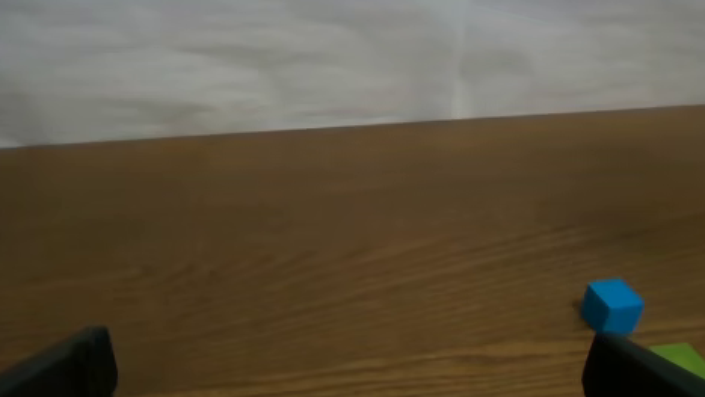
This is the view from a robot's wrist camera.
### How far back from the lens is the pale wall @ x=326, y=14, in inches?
23.1 in

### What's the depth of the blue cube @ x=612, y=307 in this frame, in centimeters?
33.1 cm

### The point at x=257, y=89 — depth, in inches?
24.4 in

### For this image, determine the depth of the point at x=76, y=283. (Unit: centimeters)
39.0 cm

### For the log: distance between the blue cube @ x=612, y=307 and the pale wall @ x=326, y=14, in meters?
0.442 m

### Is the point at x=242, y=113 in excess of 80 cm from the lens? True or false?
false

